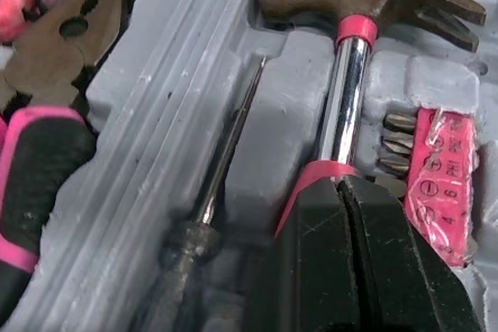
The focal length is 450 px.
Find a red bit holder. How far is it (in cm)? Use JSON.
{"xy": [438, 196], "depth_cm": 11.5}
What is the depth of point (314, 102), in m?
0.130
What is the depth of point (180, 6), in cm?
14.5
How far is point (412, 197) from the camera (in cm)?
11.4
